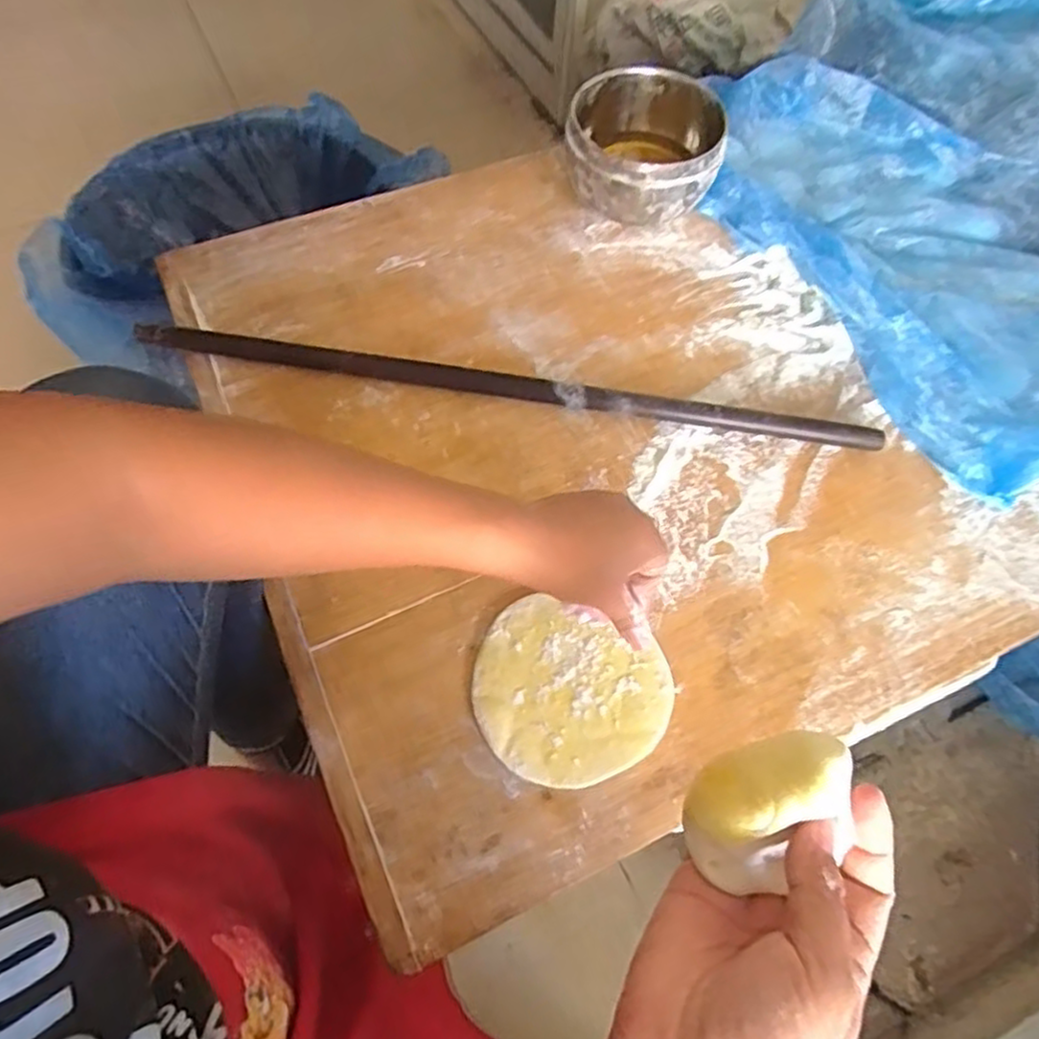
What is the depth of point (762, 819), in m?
0.280
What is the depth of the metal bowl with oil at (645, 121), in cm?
73.5
